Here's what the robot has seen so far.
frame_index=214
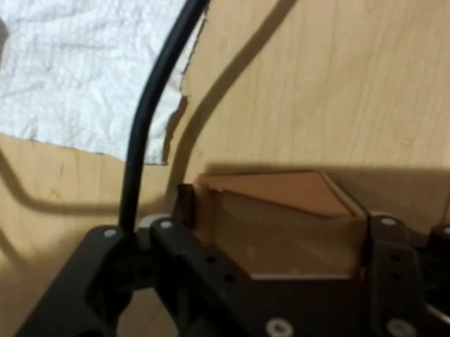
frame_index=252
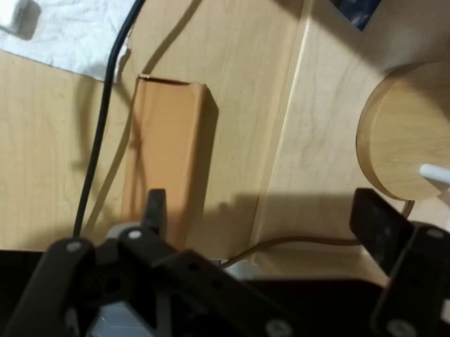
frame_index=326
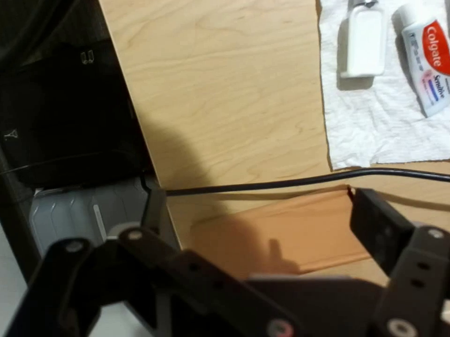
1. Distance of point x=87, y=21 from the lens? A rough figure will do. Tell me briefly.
Maybe 104 centimeters.
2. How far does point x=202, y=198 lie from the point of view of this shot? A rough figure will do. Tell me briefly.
Somewhere near 35 centimeters.
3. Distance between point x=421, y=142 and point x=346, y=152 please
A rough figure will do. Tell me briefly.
Estimated: 7 centimeters.
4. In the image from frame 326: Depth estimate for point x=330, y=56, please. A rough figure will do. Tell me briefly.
Approximately 32 centimeters.
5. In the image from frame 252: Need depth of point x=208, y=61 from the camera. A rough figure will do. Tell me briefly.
Close to 33 centimeters.
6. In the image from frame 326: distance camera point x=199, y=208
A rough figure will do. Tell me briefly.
I'd estimate 36 centimeters.
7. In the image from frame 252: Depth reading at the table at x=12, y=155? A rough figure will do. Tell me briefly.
Maybe 29 centimeters.
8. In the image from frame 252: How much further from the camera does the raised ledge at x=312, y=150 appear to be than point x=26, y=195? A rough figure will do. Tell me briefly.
The raised ledge at x=312, y=150 sits 7 centimeters further back.
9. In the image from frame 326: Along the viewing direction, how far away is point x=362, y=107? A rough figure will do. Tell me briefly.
Approximately 33 centimeters.
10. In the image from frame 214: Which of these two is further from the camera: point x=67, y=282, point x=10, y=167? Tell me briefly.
Probably point x=10, y=167.
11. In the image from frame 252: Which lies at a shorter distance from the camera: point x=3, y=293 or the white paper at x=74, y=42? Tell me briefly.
The nearer one is the white paper at x=74, y=42.
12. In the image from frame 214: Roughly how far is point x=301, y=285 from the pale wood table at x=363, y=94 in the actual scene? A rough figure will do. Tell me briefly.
Roughly 12 centimeters in a straight line.
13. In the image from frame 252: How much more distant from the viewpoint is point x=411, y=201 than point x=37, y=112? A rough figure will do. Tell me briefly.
It's 14 centimeters farther away.
